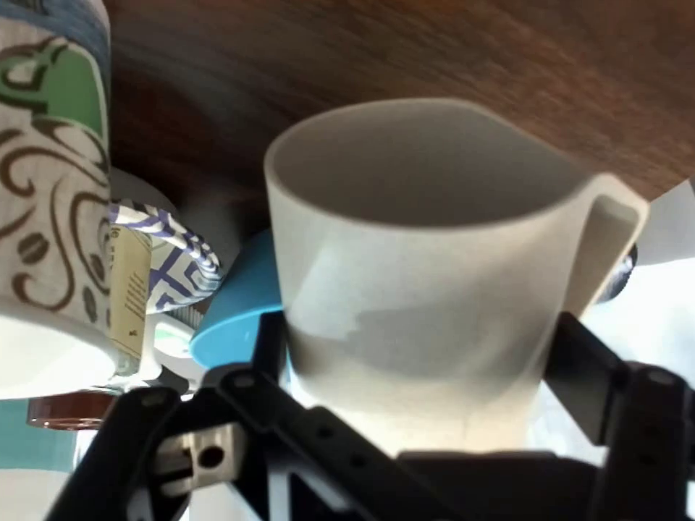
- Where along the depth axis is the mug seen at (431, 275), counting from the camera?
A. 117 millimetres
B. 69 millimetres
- A. 117 millimetres
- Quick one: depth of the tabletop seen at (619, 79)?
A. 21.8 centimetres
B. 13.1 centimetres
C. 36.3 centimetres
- A. 21.8 centimetres
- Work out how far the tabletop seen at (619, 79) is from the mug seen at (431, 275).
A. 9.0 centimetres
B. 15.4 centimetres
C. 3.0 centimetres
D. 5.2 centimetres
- B. 15.4 centimetres
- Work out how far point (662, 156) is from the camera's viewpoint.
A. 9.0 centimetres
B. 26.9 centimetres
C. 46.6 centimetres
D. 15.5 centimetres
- B. 26.9 centimetres
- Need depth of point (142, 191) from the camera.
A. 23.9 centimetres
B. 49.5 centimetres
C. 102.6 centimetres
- A. 23.9 centimetres
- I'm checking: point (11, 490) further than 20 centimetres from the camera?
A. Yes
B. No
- A. Yes
